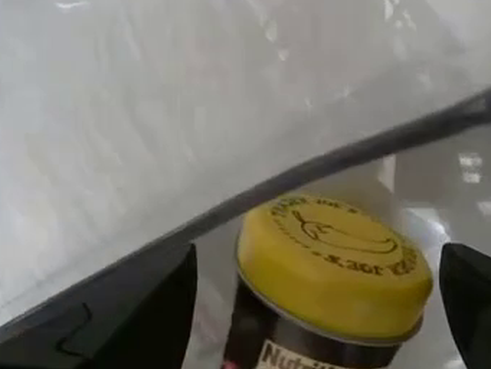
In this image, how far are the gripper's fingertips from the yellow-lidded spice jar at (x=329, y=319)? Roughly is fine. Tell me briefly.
The yellow-lidded spice jar at (x=329, y=319) is located 2 cm from the end effector's fingertips.
